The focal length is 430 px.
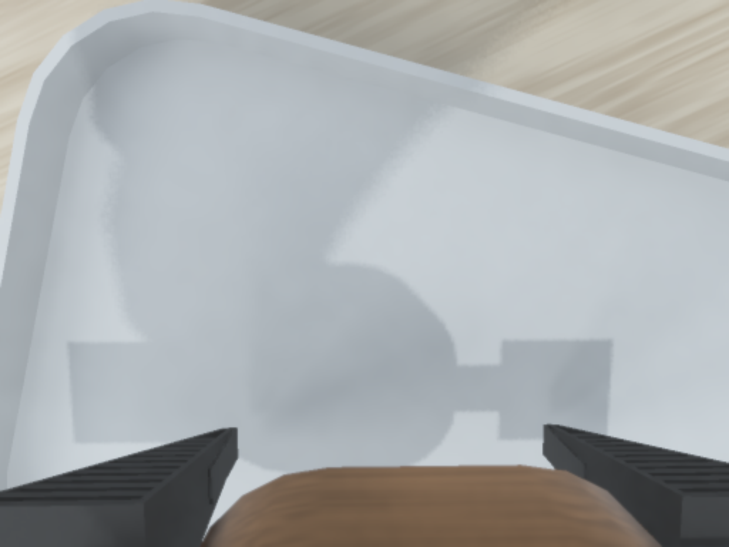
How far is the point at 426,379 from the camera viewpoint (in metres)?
0.136

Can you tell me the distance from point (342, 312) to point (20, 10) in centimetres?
13.1

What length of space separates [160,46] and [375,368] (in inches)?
4.54

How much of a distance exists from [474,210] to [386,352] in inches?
2.04

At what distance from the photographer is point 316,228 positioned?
0.131 meters

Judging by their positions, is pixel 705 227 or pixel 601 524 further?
pixel 705 227

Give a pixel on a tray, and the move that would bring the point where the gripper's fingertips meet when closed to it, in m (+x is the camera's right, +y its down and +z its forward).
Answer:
(343, 259), offset (-0.014, -0.055, 0.003)

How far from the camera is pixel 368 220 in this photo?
0.429 ft

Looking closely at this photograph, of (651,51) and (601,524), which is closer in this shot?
(601,524)

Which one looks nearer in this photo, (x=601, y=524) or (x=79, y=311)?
(x=601, y=524)

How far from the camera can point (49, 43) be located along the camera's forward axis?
0.127 meters

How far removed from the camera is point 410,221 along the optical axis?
0.131 meters

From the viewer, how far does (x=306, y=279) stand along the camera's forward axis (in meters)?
0.132

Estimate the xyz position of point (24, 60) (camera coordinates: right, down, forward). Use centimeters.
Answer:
(-10.1, -6.4, 12.8)

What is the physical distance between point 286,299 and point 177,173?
0.050m

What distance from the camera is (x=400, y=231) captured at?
0.131 metres

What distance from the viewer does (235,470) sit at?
13.8cm

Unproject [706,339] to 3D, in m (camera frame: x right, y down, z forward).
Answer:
(0.109, 0.021, 0.136)
